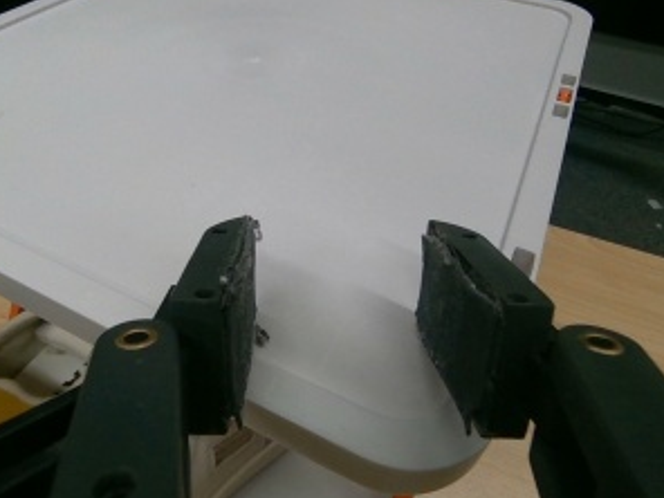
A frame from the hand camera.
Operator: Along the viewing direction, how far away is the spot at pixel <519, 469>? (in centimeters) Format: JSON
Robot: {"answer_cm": 26}
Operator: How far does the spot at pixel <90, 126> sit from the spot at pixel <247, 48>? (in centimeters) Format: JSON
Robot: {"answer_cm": 8}
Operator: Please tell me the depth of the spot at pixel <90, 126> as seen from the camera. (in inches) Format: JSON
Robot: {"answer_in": 6}
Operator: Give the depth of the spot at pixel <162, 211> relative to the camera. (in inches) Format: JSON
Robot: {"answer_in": 5}
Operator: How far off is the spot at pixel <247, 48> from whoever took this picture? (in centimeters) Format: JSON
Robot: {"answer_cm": 21}
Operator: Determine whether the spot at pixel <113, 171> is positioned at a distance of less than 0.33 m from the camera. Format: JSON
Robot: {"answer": true}
